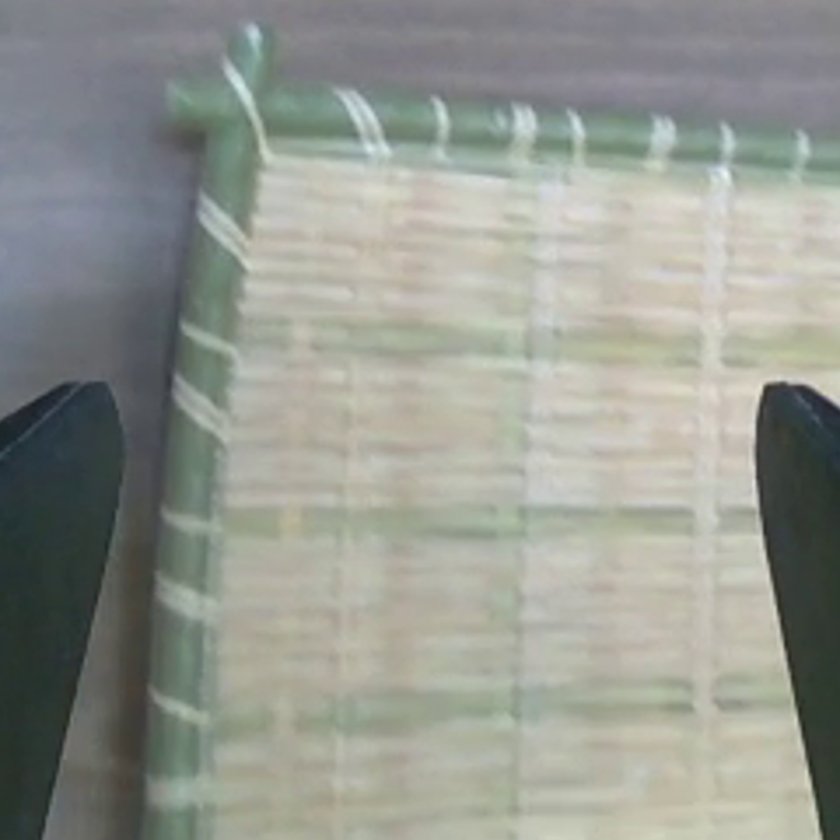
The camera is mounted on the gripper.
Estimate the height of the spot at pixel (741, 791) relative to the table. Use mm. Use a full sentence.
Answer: The spot at pixel (741, 791) is 0 mm above the table.
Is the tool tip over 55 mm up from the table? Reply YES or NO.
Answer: YES.
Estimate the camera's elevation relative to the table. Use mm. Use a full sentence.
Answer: The camera is 260 mm above the table.
